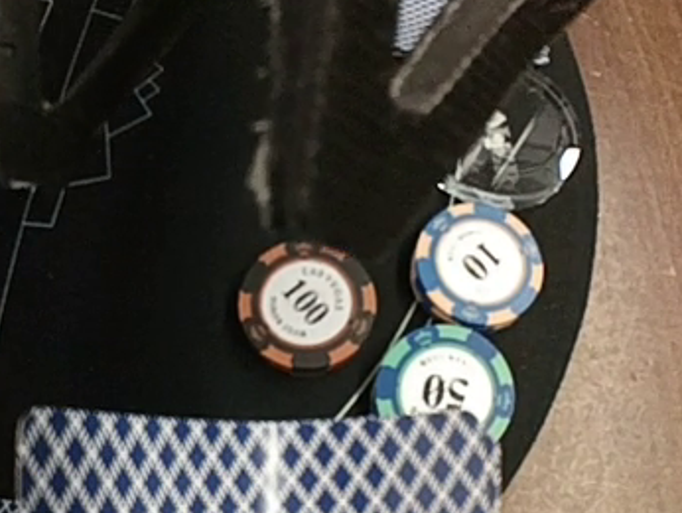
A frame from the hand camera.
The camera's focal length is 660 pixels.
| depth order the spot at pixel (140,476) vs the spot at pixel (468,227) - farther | The spot at pixel (468,227) |
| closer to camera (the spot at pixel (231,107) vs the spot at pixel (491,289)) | The spot at pixel (491,289) |
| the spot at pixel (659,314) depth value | 20.6cm |
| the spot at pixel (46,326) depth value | 19.5cm |
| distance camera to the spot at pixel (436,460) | 6.9cm |
